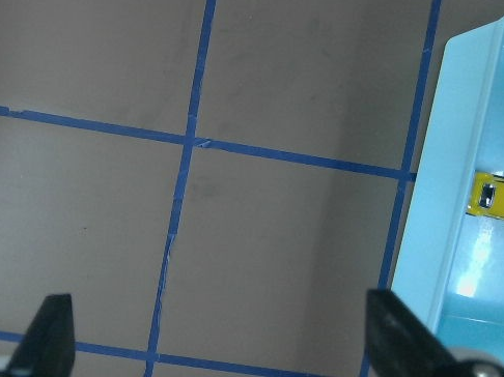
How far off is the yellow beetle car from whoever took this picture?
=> 491 mm
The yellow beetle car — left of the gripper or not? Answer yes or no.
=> No
